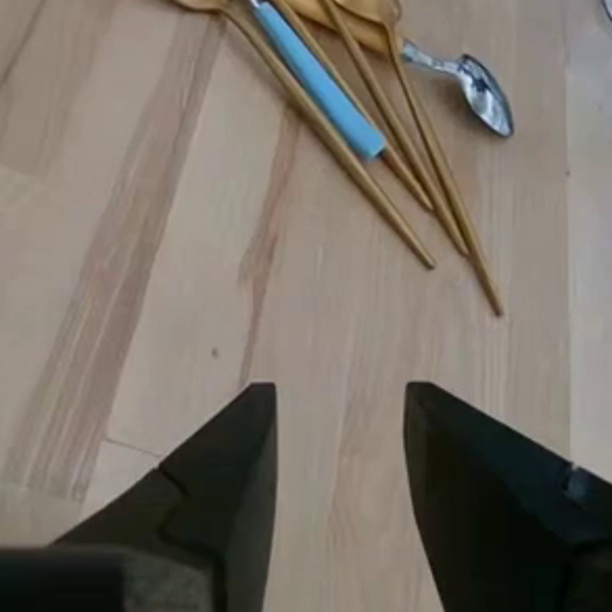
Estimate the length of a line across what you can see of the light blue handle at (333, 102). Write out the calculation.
Actual span: about 8.6 cm
Opposite edges: (255, 10), (376, 153)
Span in pixels = sqrt((376 - 255)^2 + (153 - 10)^2) = 187 px
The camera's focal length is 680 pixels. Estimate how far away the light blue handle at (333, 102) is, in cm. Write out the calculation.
Depth = focal length * actual span / span in pixels = 680 * 8.6 / 187 = 31.3 cm
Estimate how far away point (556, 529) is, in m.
0.061
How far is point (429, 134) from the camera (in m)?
0.344
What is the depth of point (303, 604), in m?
0.237
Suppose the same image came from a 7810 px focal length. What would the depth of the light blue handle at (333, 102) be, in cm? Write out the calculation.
Depth = focal length * actual span / span in pixels = 7810 * 8.6 / 187 = 359.2 cm
